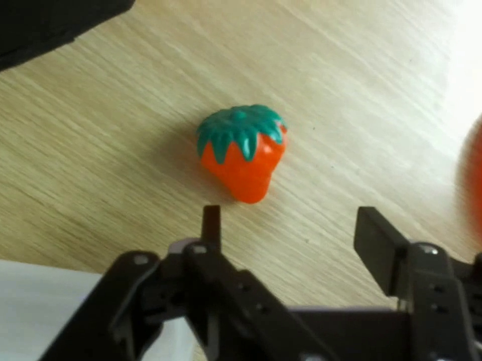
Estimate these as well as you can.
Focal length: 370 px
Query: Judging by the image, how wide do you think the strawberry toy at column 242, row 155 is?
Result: 1.6 in
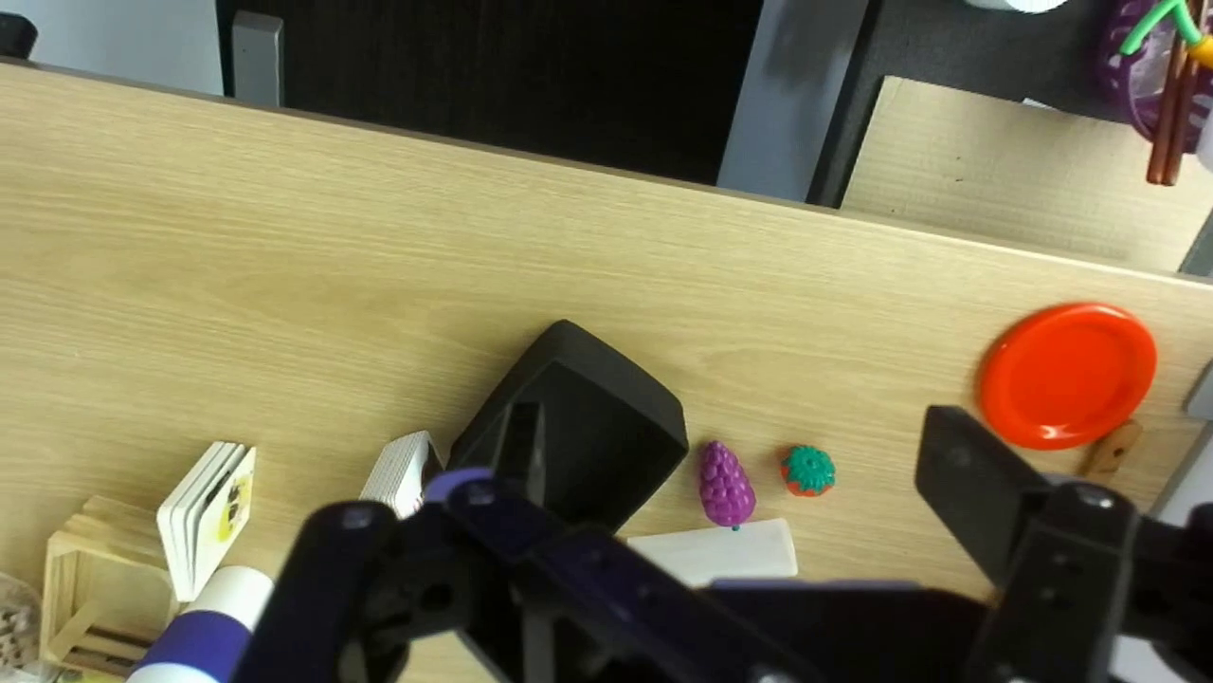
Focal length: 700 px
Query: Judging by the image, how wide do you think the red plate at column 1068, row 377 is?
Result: 5.7 in
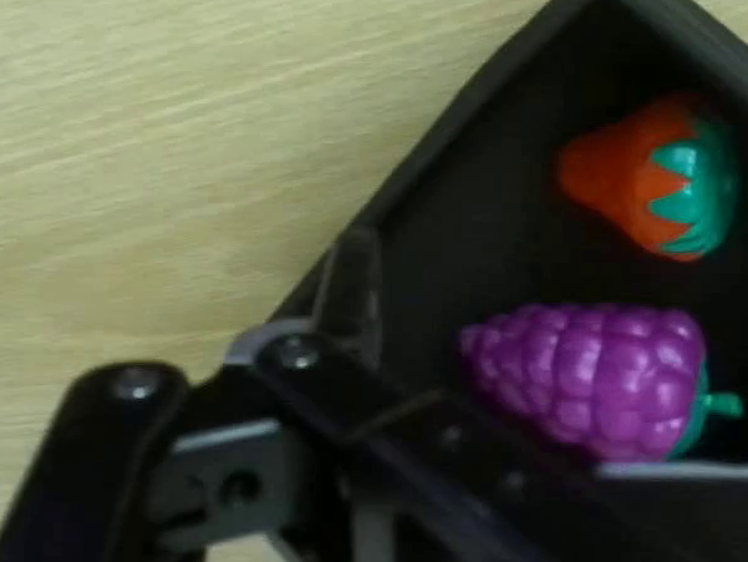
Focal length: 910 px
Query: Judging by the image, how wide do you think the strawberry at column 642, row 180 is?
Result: 1.6 in
